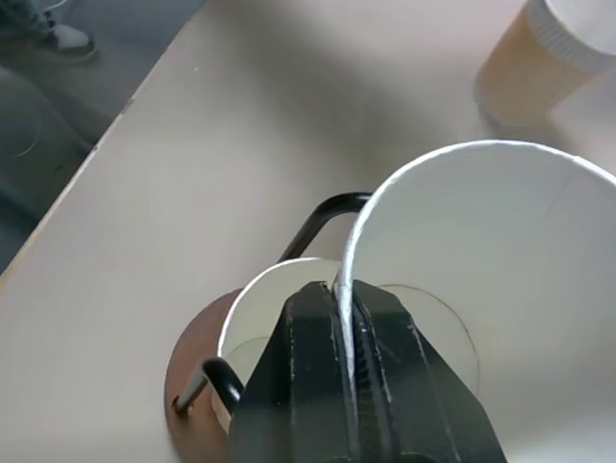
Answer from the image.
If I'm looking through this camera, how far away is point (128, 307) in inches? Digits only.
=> 9.7
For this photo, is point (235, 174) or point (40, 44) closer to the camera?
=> point (235, 174)
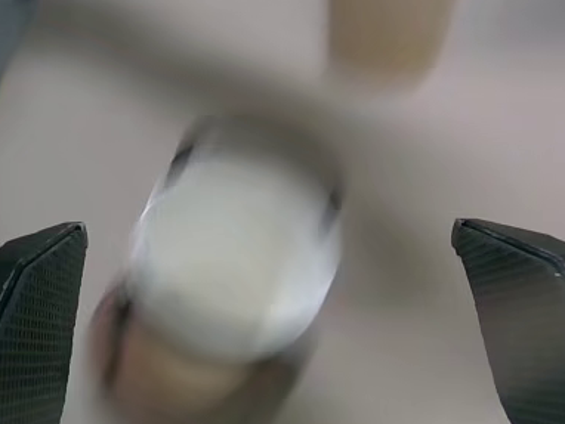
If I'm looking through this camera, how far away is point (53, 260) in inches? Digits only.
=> 3.2
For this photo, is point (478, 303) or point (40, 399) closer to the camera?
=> point (40, 399)
